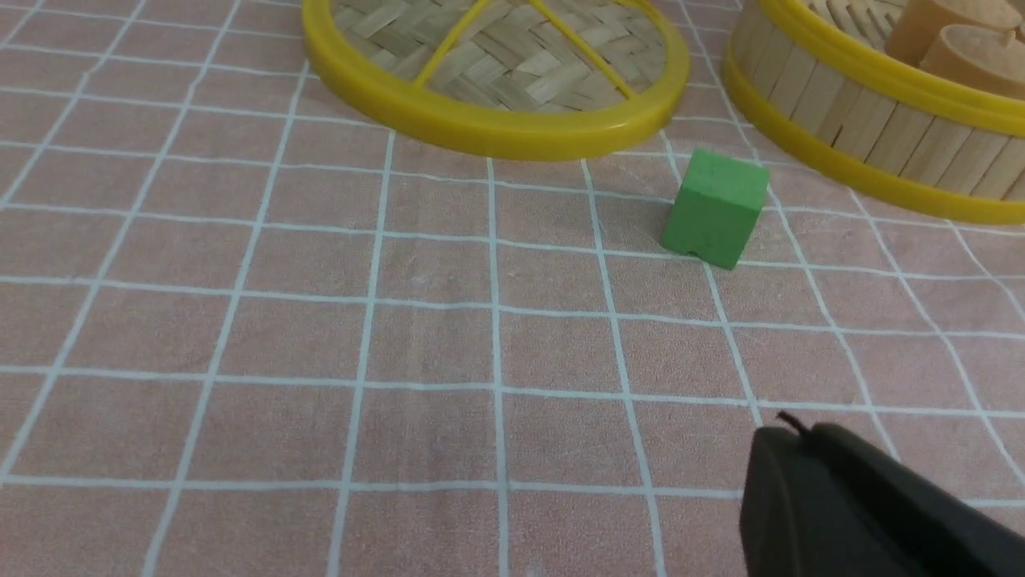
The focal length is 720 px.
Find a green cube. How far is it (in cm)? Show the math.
Pixel: (721, 199)
Edges: (700, 258), (733, 159)
Size in pixels = sqrt((733 - 700)^2 + (258 - 159)^2) = 104 px
Physical size ≈ 4.7 cm
Depth = focal length * physical size / size in pixels = 720 * 4.7 / 104 = 32.5 cm
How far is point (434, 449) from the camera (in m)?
0.24
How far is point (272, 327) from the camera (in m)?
0.26
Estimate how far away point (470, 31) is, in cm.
37.8
